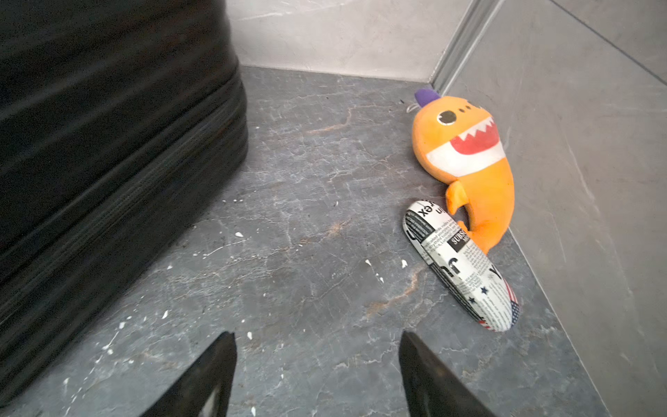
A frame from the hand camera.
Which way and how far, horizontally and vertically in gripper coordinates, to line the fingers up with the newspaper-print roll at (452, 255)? Right: 146 millimetres / down: 77 millimetres
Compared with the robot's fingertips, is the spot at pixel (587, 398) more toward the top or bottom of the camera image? Bottom
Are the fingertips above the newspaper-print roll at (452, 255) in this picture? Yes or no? No
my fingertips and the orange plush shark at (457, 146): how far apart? Approximately 308 millimetres
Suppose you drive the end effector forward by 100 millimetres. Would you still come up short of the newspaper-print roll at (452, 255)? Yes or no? Yes
